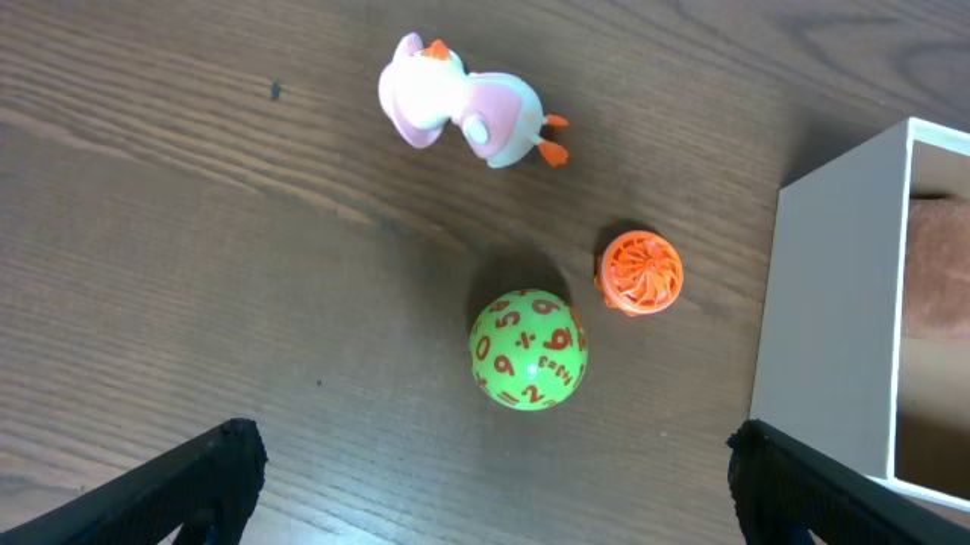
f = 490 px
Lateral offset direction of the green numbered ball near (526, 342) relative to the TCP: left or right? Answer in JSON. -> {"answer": "right"}
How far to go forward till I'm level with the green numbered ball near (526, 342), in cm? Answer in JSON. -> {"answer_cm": 13.5}
